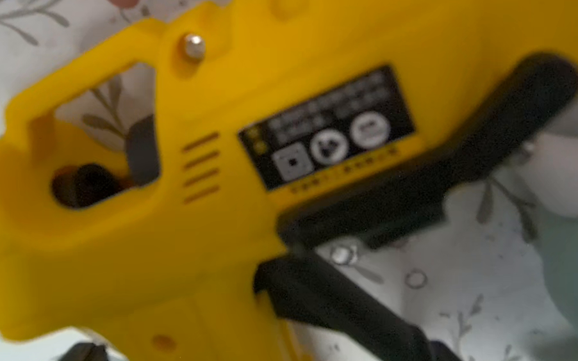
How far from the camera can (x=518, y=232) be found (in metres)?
0.09

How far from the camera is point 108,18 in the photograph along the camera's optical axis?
77mm

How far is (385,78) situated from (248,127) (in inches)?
0.73

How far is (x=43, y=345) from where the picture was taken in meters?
0.12

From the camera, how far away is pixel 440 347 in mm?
98

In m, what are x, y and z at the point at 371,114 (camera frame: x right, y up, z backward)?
(0.010, 0.008, -0.055)

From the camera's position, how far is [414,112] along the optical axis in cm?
5.6

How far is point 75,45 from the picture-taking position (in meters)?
0.08

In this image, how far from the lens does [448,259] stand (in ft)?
0.31

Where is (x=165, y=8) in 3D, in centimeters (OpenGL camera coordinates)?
(-2.3, 3.0, -7.6)

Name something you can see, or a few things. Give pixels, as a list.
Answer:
- yellow glue gun [349, 40]
- glue gun trigger [343, 304]

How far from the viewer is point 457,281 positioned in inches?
3.87
